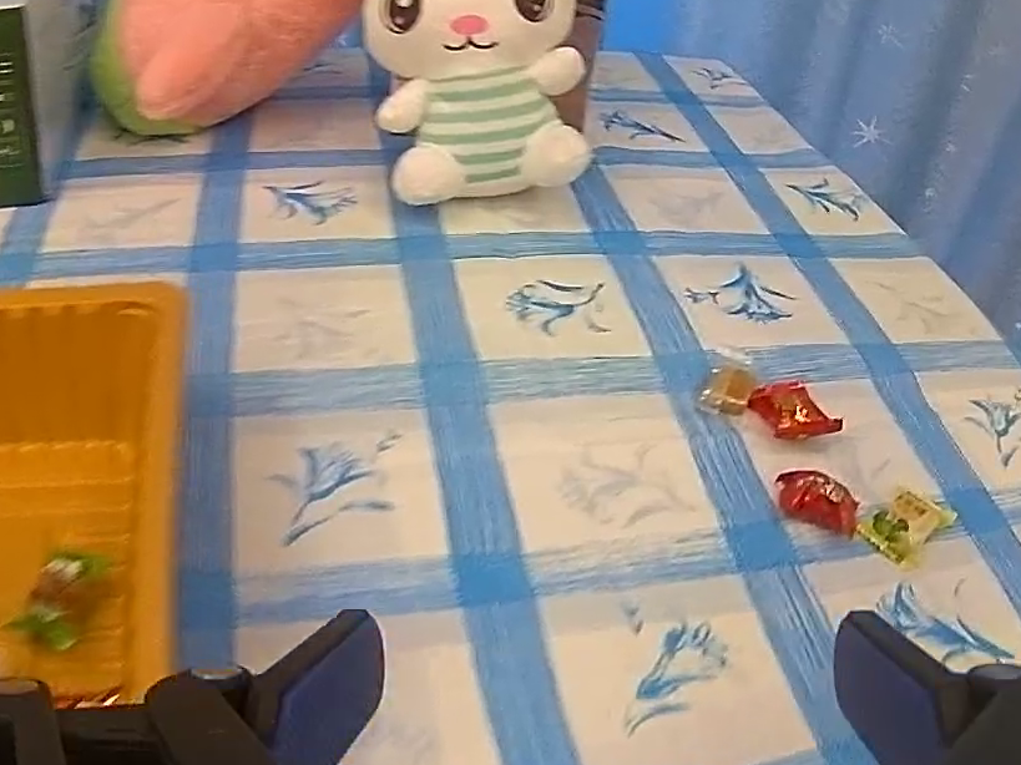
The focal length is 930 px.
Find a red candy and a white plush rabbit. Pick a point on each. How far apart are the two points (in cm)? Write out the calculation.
Red candy: pixel (805, 492), depth ~ 40.3 cm
White plush rabbit: pixel (473, 14), depth ~ 48.4 cm
Gap in the image plane ~ 30.3 cm
Depth gap = 48.4 - 40.3 = 8.1 cm
Distance = sqrt(gap in the image plane**2 + depth gap**2) = sqrt(30.3**2 + 8.1**2) = 31.4 cm
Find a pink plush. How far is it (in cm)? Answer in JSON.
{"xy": [216, 14], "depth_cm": 50.2}
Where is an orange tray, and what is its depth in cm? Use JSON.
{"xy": [9, 425], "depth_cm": 34.4}
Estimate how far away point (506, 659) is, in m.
0.331
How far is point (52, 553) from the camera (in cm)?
30.3
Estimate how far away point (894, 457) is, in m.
0.452
